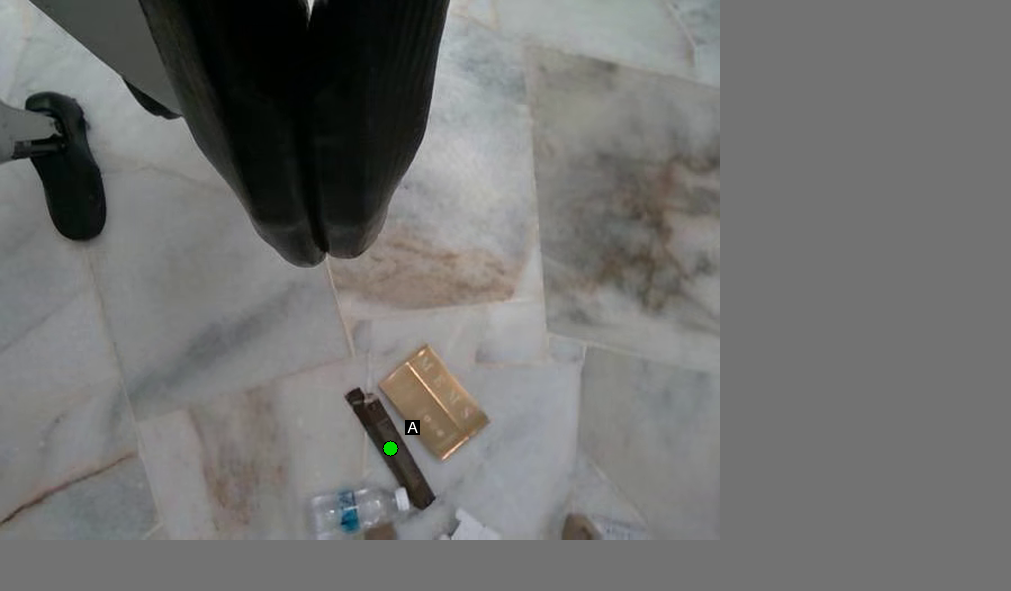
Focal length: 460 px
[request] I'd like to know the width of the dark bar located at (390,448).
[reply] 3.7 centimeters
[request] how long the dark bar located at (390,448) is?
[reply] 18.3 centimeters
